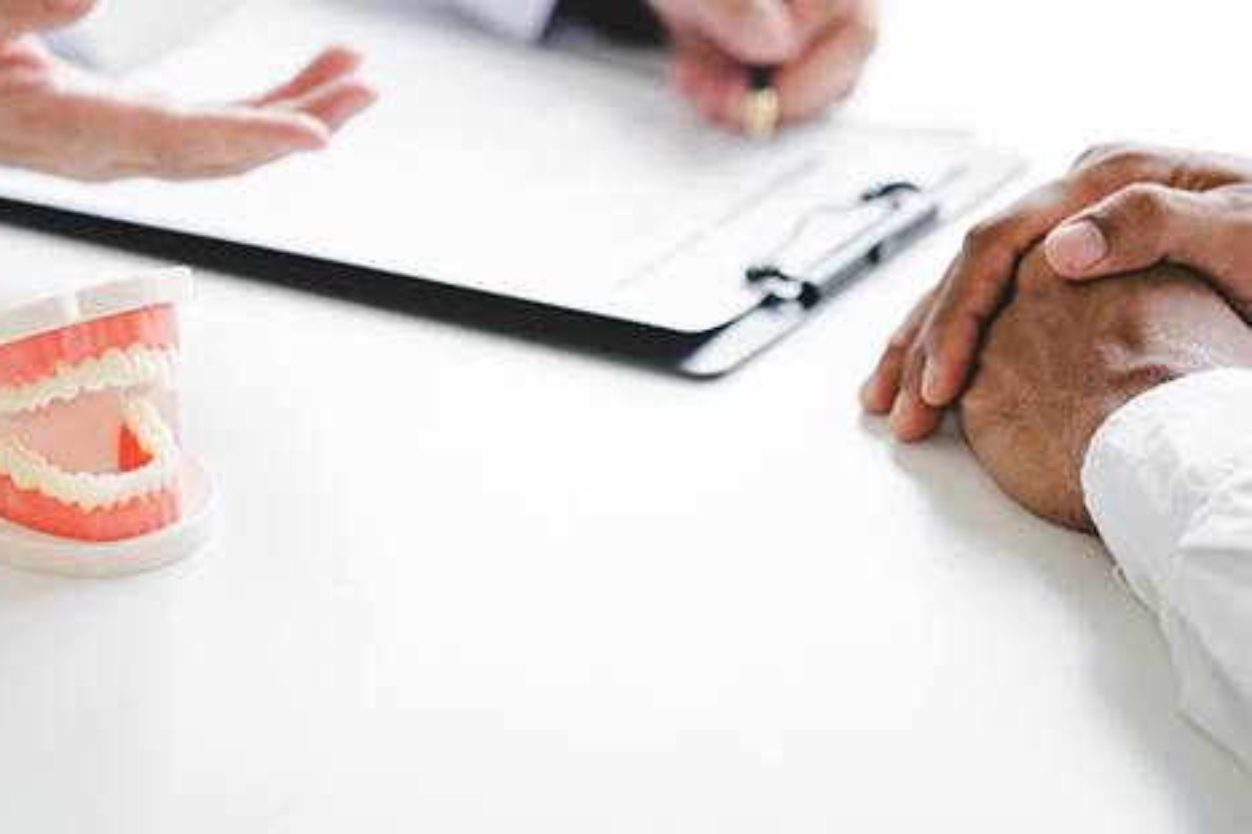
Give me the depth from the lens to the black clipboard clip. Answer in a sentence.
The z-distance from the camera to the black clipboard clip is 1.32 meters.

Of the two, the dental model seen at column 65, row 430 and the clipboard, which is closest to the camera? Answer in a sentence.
Between the dental model seen at column 65, row 430 and the clipboard, the lens is nearest to the dental model.

